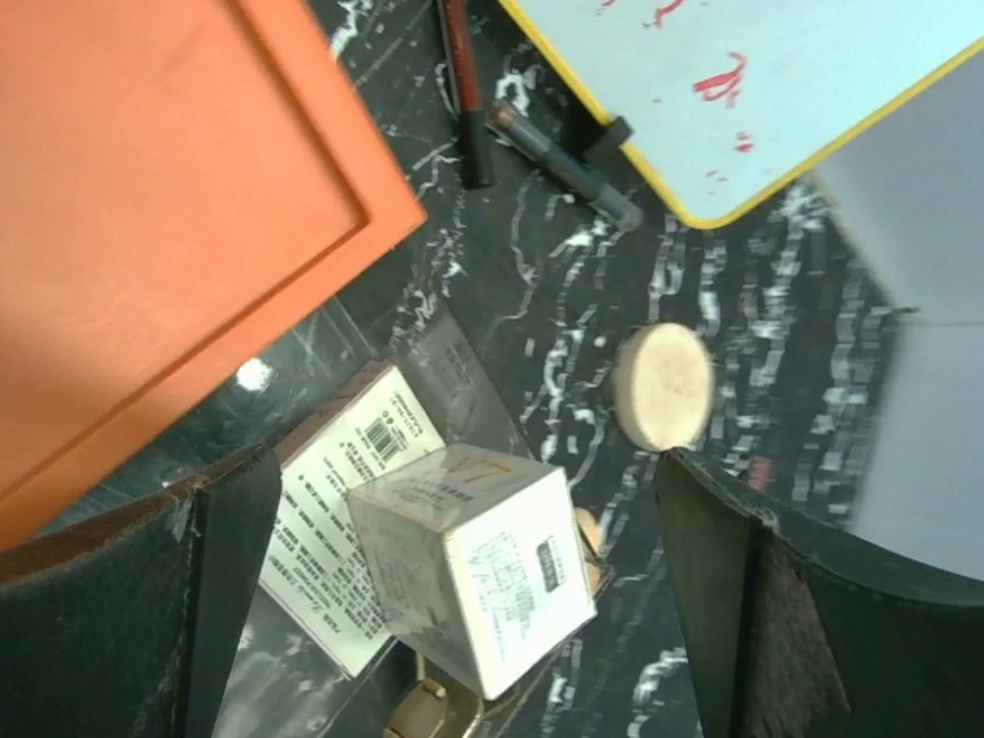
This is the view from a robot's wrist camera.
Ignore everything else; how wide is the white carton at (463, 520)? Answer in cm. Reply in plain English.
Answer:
It measures about 6.9 centimetres.
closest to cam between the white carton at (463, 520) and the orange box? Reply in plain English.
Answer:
Going with the orange box.
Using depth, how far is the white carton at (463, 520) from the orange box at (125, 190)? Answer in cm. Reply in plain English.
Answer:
That's roughly 11.3 centimetres.
